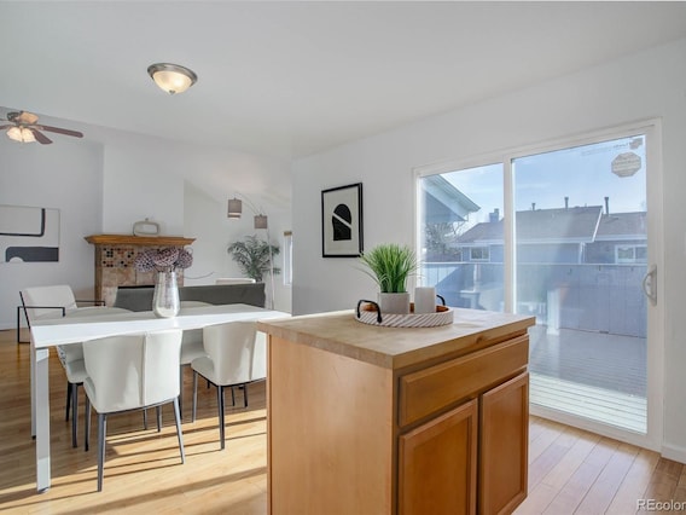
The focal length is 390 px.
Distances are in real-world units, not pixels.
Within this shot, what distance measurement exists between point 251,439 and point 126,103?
8.95 ft

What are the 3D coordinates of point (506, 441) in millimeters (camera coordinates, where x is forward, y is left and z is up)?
(1514, -629, -711)

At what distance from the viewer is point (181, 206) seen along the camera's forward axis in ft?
25.7

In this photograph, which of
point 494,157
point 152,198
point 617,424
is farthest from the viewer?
point 152,198

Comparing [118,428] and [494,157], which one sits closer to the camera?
[118,428]

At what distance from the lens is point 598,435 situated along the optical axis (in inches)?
100

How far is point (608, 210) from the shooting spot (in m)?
2.55

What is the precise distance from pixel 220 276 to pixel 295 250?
4.70 m

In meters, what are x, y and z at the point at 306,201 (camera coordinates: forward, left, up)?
(4.78, 0.46, 0.70)

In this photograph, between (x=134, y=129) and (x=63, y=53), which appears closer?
(x=63, y=53)

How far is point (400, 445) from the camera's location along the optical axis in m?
1.03

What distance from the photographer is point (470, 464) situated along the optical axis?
1.29 m

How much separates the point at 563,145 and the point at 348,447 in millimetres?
2537

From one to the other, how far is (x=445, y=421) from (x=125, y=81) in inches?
115

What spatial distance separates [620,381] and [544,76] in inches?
81.5

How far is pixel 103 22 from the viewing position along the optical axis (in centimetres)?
196

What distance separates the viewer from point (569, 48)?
2.32 metres

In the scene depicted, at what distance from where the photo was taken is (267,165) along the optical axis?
648 cm

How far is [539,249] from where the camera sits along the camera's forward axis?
2.86m

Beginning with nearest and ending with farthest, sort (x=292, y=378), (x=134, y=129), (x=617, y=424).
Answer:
1. (x=292, y=378)
2. (x=617, y=424)
3. (x=134, y=129)

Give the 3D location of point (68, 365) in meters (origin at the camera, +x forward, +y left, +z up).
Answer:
(2.34, 1.72, -0.67)

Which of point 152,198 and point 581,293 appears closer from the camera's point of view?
point 581,293

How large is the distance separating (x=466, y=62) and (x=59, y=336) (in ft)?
9.35
